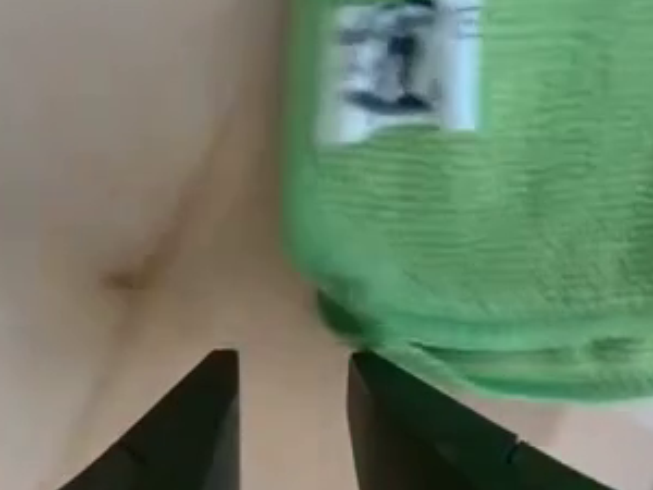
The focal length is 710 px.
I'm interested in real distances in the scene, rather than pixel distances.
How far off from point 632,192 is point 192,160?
2.82 inches

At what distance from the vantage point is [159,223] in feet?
0.367

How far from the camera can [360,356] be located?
0.345 ft

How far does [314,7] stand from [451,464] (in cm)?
6.7

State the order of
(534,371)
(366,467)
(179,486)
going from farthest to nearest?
(534,371) > (366,467) > (179,486)

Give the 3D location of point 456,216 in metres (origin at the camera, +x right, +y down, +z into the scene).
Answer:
(0.020, -0.004, 0.114)

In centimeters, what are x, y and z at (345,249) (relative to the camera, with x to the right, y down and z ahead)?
(0.3, 0.1, 11.0)

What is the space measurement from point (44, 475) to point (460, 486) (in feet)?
0.258

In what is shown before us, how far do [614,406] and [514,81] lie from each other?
7.0cm

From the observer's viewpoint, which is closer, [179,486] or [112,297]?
[179,486]

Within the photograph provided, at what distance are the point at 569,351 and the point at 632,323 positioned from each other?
0.011 meters

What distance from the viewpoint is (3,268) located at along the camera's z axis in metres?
0.105

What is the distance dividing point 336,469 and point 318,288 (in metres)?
0.040

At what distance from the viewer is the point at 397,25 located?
10.6 cm

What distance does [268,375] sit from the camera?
0.408 feet

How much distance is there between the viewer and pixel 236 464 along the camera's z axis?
8.9 cm

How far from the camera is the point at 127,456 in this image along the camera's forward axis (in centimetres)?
6.9

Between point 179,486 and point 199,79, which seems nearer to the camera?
point 179,486

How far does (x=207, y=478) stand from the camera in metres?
0.067

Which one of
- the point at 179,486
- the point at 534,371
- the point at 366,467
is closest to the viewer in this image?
the point at 179,486

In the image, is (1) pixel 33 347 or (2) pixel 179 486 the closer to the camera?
(2) pixel 179 486

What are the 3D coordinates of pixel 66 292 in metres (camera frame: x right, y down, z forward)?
(-0.042, 0.008, 0.110)

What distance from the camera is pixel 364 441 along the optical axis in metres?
0.097
